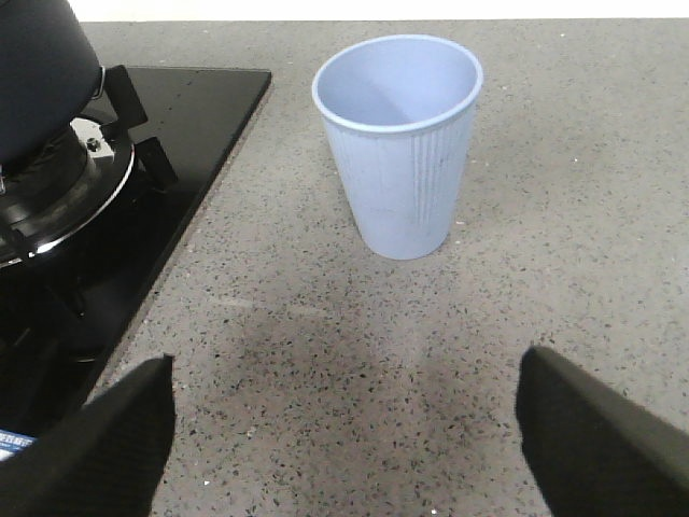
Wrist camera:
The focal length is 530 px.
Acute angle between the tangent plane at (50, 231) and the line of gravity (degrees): 70
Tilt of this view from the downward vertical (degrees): 41
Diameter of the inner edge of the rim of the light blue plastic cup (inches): 3.0
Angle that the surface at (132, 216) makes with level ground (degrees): 1
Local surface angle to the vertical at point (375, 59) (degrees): 13
